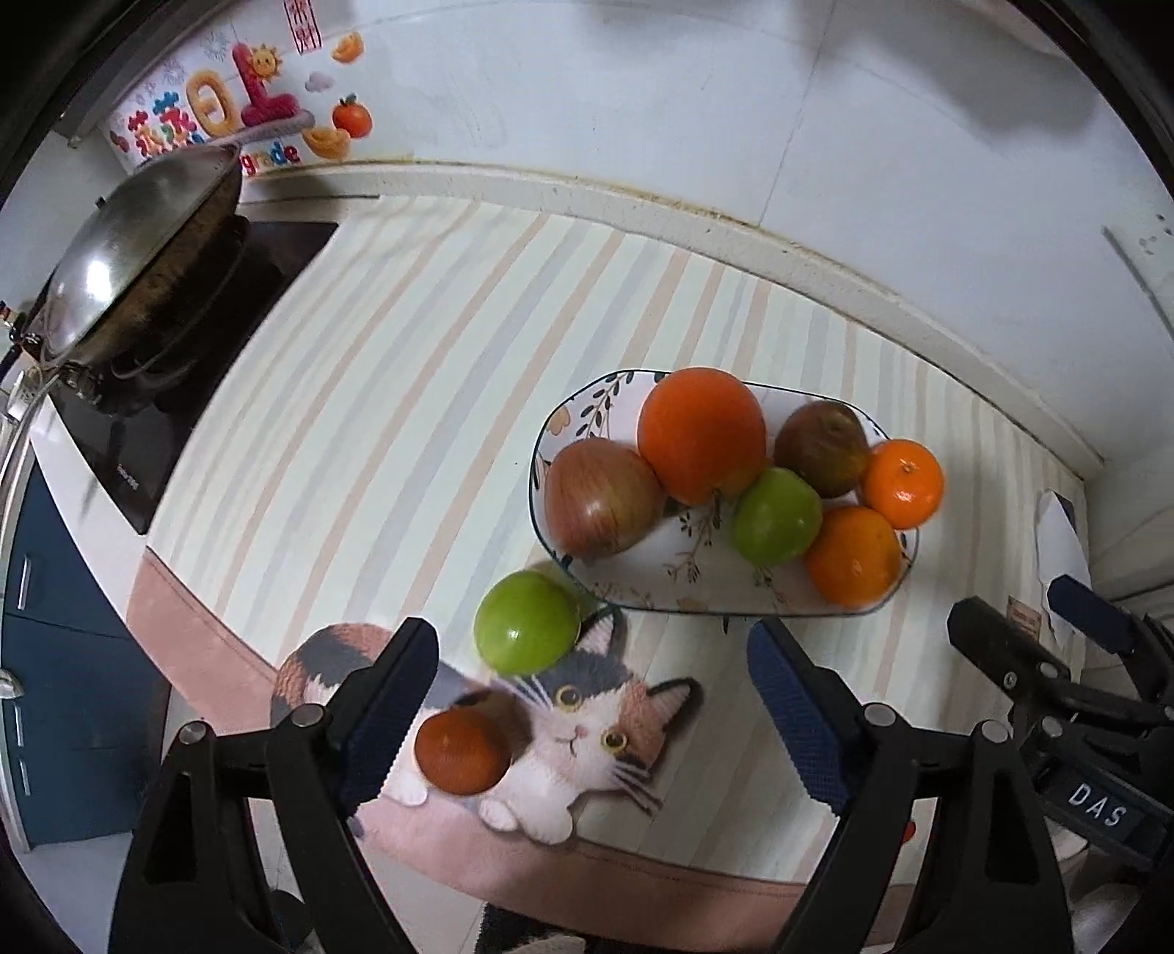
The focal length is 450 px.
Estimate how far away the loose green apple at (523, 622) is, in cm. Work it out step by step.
Real size ≈ 5.2 cm
Edge pixels: (490, 589), (560, 658)
Size in the image = √((560 - 490)² + (658 - 589)²) = 98 px
Distance from the camera = focal length · real size / size in the image = 450 · 5.2 / 98 = 23.9 cm
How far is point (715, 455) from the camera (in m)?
0.23
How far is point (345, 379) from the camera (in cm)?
32.1
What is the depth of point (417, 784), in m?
0.23
